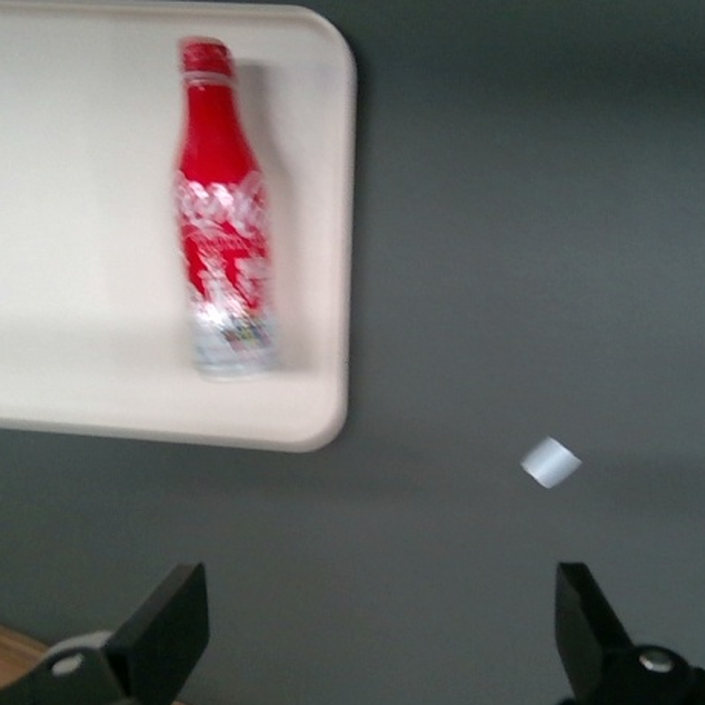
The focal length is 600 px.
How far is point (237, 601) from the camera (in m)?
0.433
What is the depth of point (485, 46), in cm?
34.1
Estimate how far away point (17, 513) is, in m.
0.428
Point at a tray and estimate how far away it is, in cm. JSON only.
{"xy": [51, 308], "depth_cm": 39.2}
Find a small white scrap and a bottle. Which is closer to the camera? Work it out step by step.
Small white scrap: at (550, 462), depth ≈ 39.4 cm
Bottle: at (225, 207), depth ≈ 32.1 cm
Comparison: 32.1 < 39.4
Closer: bottle
